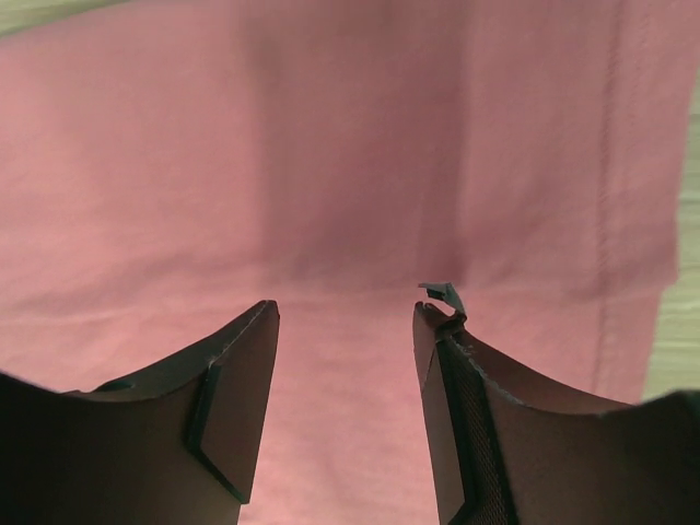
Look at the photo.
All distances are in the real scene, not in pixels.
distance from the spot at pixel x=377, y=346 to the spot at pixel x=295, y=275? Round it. approximately 5 centimetres
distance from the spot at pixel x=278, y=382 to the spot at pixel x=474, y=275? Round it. approximately 10 centimetres
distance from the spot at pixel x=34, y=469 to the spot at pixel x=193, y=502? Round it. approximately 4 centimetres
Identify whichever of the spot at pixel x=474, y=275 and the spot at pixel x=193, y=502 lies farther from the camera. the spot at pixel x=474, y=275
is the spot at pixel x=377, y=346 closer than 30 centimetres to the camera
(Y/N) Y
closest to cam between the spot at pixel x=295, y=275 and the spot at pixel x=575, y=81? the spot at pixel x=575, y=81
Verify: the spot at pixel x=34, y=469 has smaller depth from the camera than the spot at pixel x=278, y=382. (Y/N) Y
